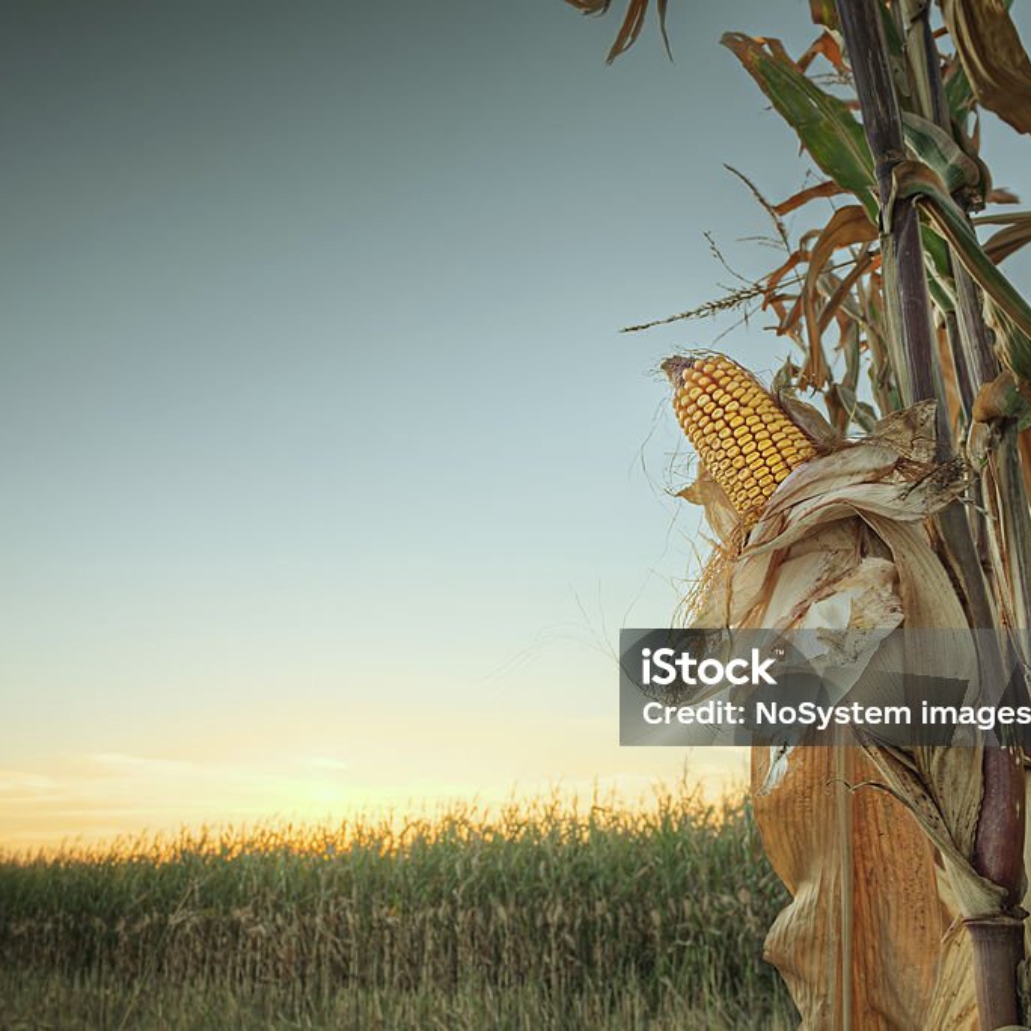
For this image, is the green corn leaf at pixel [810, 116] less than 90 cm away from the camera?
Yes.
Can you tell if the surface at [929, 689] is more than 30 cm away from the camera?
Yes.
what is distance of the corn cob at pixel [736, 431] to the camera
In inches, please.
21.3
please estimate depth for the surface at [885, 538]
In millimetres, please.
472
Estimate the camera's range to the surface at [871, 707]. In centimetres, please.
45.5
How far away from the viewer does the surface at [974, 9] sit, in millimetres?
615
